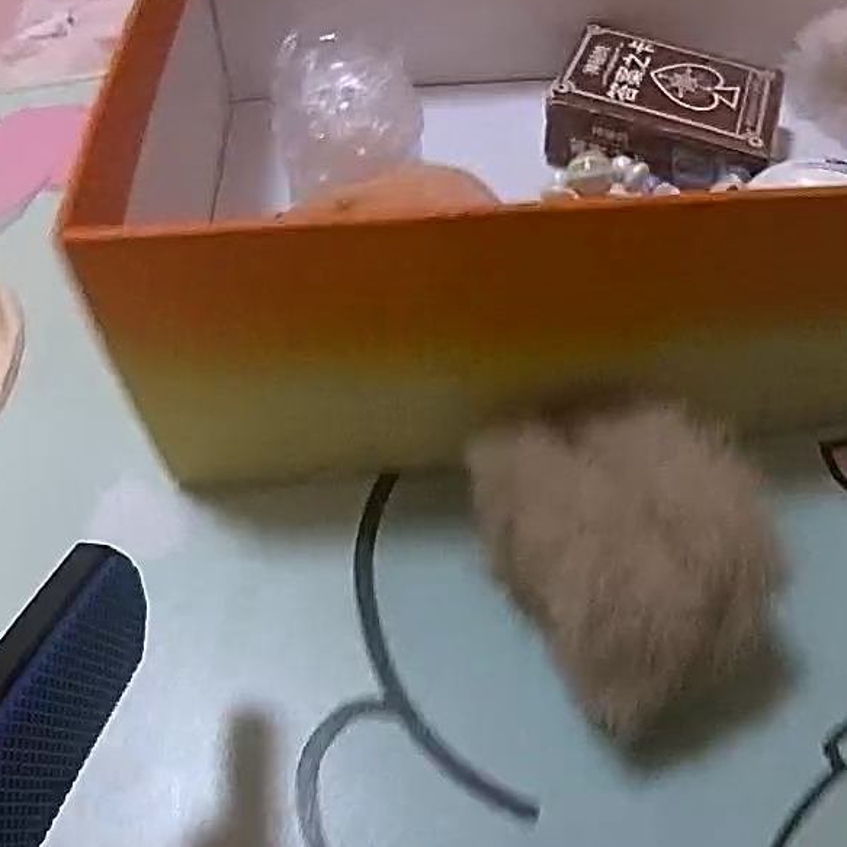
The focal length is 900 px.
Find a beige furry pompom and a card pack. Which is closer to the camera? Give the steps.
Beige furry pompom: at (635, 557), depth ≈ 11.0 cm
Card pack: at (664, 106), depth ≈ 20.5 cm
Comparison: 11.0 < 20.5
Closer: beige furry pompom
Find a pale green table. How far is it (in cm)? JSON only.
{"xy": [228, 687], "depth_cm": 13.3}
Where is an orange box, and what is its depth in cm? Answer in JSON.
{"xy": [664, 310], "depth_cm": 13.2}
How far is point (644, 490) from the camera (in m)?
0.116
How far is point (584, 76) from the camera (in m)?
0.211
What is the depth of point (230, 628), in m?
0.140
